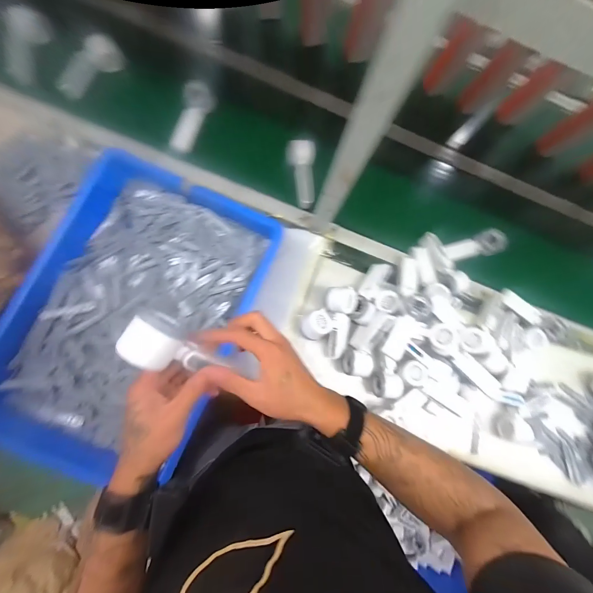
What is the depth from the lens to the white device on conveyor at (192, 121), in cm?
70.3
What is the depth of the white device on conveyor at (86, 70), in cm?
69.7
